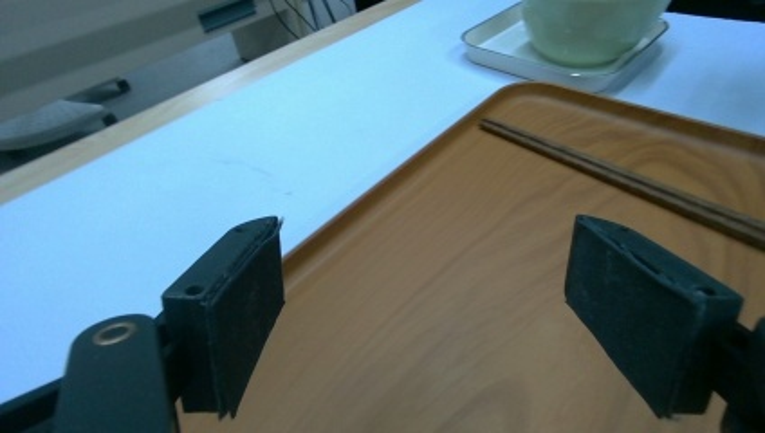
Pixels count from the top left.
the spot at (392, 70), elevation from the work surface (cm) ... 0
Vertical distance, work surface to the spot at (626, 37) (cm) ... 3
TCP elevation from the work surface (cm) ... 8
